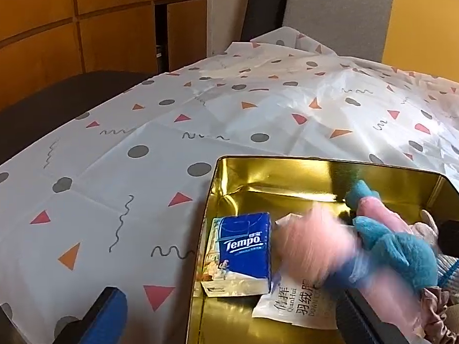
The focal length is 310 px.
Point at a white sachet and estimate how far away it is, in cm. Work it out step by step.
Position in the image: (295, 299)
Endpoints: (293, 325), (301, 284)
Span in the image = sqrt((301 - 293)^2 + (325 - 284)^2) = 42 px
True span: about 3.2 cm
Distance = focal length * true span / span in the image = 310 * 3.2 / 42 = 23.6 cm
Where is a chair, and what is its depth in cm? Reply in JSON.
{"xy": [432, 27], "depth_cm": 69.5}
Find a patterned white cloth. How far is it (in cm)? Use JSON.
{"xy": [142, 167], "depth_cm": 39.1}
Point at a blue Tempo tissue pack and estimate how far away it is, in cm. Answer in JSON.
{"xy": [245, 251], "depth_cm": 24.6}
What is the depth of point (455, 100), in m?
0.673
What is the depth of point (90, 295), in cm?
24.1
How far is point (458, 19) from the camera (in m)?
0.637
